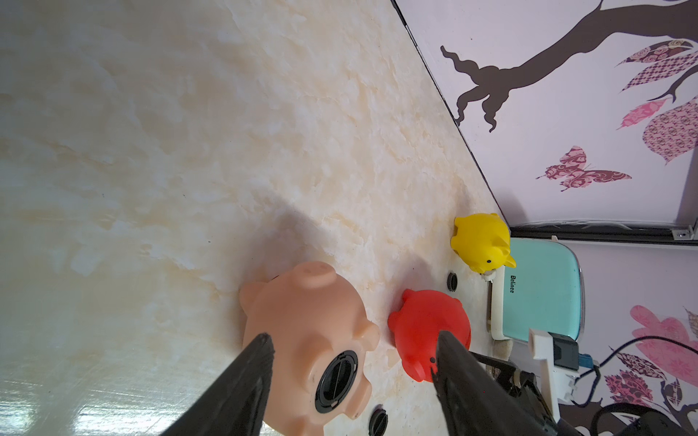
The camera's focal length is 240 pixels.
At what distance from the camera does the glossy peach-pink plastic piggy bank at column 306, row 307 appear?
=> 17.6 cm
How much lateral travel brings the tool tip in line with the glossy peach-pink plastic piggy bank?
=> left by 3.2 cm
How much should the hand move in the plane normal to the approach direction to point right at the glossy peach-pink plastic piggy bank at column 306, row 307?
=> left by 3.2 cm / down by 5.1 cm
